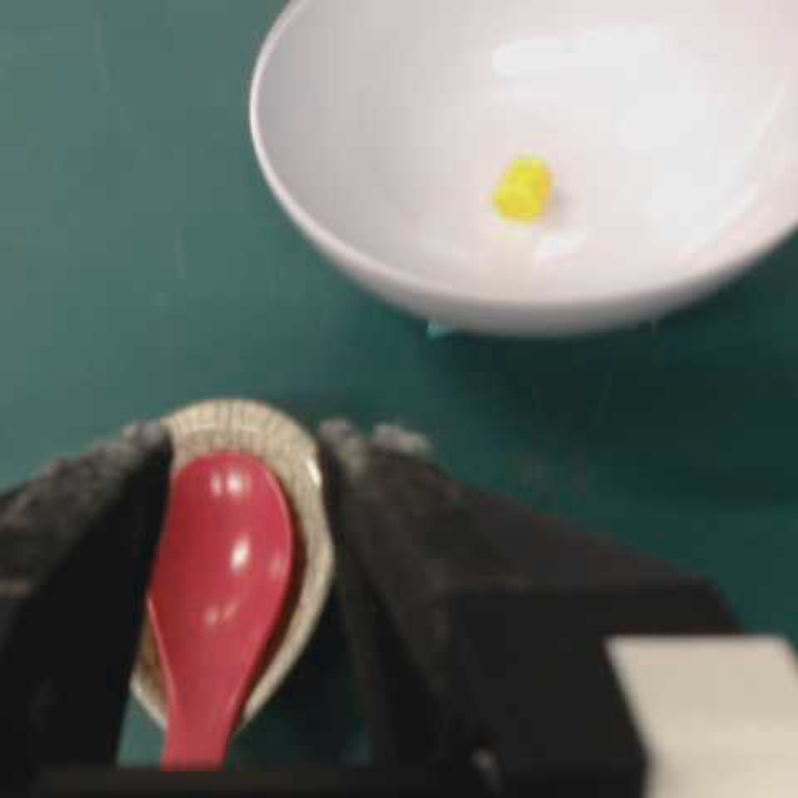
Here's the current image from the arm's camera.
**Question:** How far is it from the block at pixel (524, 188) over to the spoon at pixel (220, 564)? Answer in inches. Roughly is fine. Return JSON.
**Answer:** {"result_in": 6}

